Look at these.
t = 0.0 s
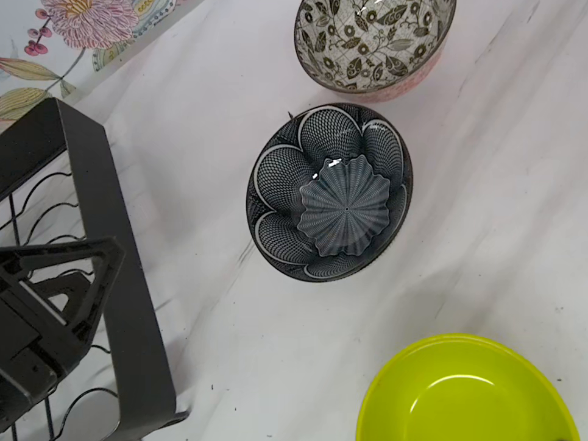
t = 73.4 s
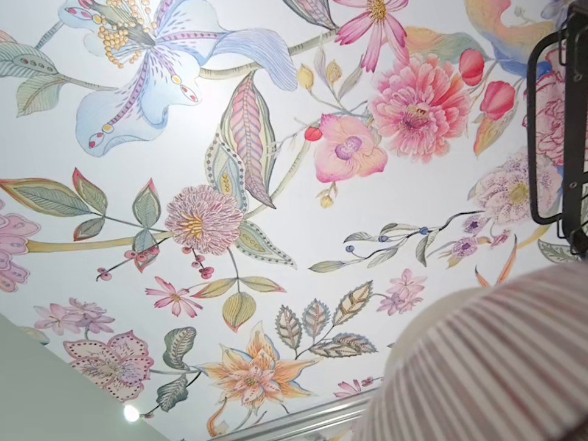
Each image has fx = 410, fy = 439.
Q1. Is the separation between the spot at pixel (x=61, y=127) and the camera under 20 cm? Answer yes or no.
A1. no

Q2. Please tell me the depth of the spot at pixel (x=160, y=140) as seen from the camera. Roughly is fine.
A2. It's 46 cm away.

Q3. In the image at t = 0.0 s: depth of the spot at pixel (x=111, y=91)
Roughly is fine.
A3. Its depth is about 48 cm.

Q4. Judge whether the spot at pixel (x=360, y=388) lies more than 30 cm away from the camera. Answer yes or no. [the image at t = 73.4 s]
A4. yes

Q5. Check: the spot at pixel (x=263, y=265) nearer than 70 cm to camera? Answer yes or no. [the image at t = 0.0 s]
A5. yes

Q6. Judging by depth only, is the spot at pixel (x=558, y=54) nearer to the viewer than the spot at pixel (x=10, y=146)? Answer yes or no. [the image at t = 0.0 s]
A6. yes

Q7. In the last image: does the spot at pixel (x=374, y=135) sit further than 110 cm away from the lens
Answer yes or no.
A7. no

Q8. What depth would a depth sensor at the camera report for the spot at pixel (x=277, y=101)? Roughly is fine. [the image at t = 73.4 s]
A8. Somewhere near 44 cm.

